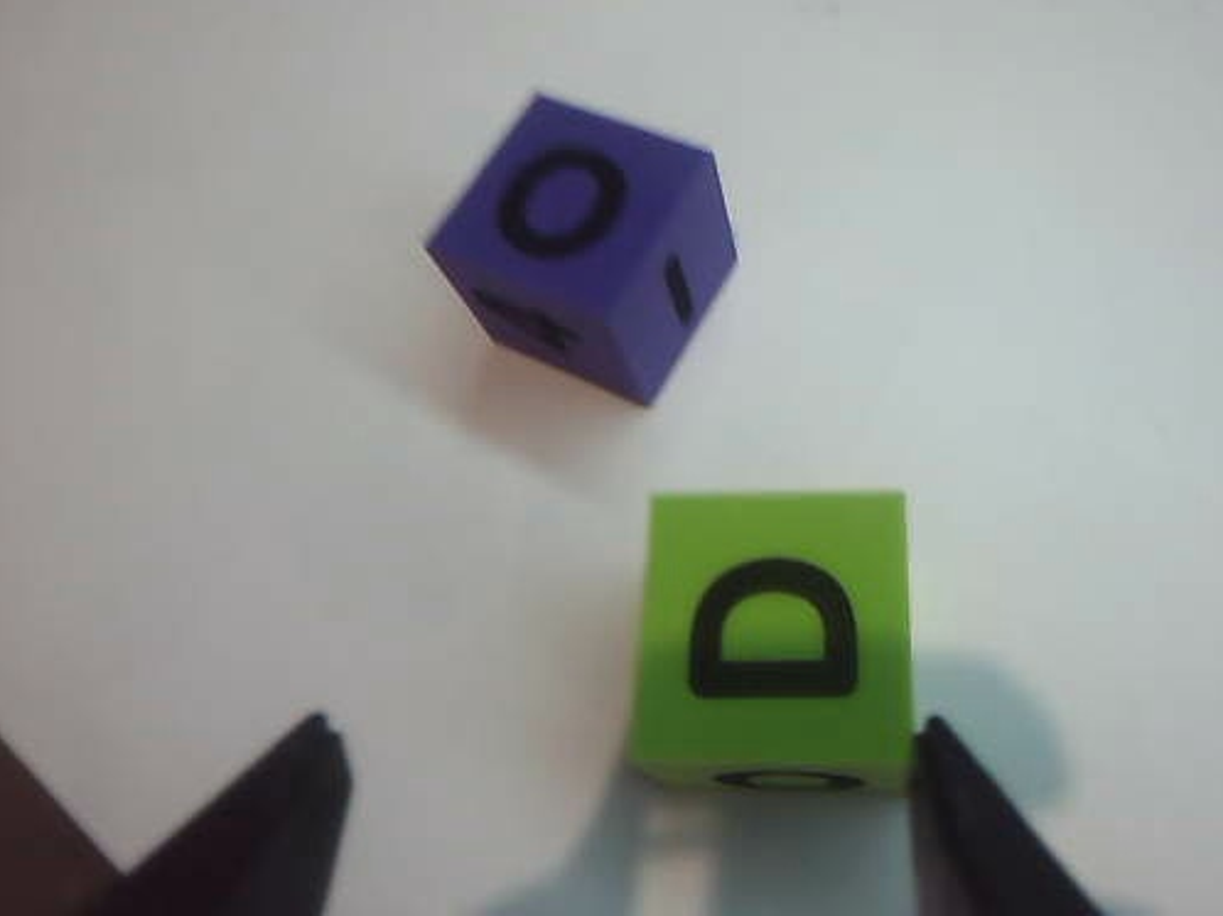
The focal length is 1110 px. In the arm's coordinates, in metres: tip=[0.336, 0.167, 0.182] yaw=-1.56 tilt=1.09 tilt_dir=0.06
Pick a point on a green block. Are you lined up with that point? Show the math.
Green block: pixel (774, 676)
Going straight down, the gripper lands at: (762, 898)
Gap right in the picture ≈ 0.005 m
Gap up in the picture ≈ 0.032 m
Picture right, in the arm's axes = (cos(yaw), sin(yaw)) = (cos(-1.56), sin(-1.56)) = (0.011, -1.000)
Picture up, in the arm's axes = (-sin(yaw), cos(yaw)) = (1.000, 0.011)
Move = gap right * picture right + gap up * picture up = 0.005 * (0.011, -1.000) + 0.032 * (1.000, 0.011) = (0.032, -0.005) m
New position = tip + move = (0.336, 0.167) + (0.032, -0.005) = (0.368, 0.162) m
Distance to move = sqrt(0.032^2 + (-0.005)^2) = 0.032 m
Lined up (within 0.02 m)? 0.032 >= 0.02, so no
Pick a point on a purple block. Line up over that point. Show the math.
Purple block: pixel (588, 241)
Going straight down, the gripper lands at: (762, 898)
Gap right in the picture ≈ -0.039 m
Gap up in the picture ≈ 0.129 m
Picture right, in the arm's axes = (cos(yaw), sin(yaw)) = (cos(-1.56), sin(-1.56)) = (0.011, -1.000)
Picture up, in the arm's axes = (-sin(yaw), cos(yaw)) = (1.000, 0.011)
Move = gap right * picture right + gap up * picture up = -0.039 * (0.011, -1.000) + 0.129 * (1.000, 0.011) = (0.129, 0.040) m
New position = tip + move = (0.336, 0.167) + (0.129, 0.040) = (0.465, 0.207) m
Distance to move = sqrt(0.129^2 + 0.040^2) = 0.135 m
Lined up before moving (within 0.02 m)? 0.135 >= 0.02, so no
